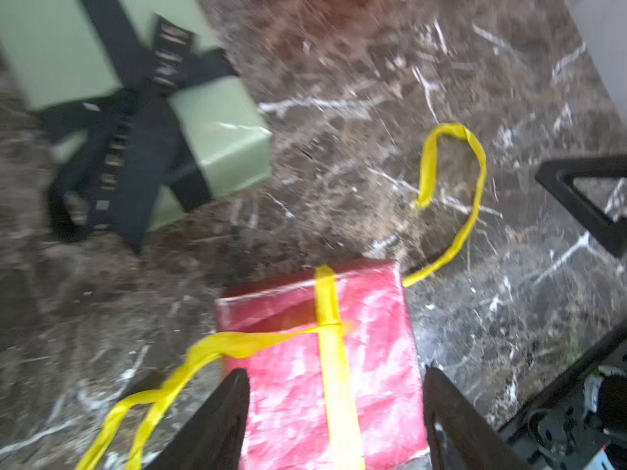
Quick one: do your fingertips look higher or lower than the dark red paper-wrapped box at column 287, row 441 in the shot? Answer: higher
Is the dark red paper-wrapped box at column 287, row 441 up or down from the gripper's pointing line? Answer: down
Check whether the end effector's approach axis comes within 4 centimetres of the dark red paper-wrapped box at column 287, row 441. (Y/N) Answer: N
